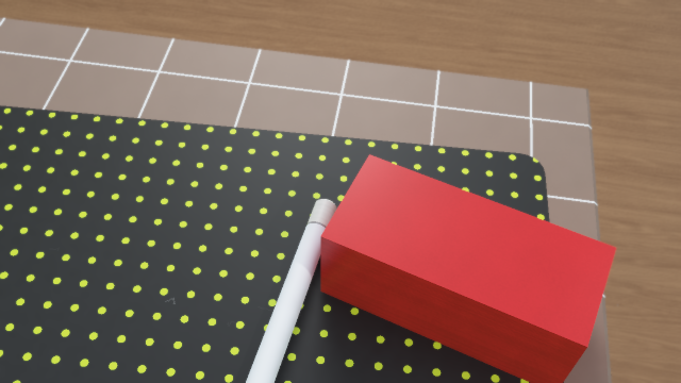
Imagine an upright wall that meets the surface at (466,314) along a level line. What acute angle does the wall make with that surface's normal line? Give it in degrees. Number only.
90

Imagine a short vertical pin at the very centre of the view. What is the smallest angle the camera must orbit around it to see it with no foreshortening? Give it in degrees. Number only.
53

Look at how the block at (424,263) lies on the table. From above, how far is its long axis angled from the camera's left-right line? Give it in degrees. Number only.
26

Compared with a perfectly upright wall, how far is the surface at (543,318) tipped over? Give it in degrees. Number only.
90

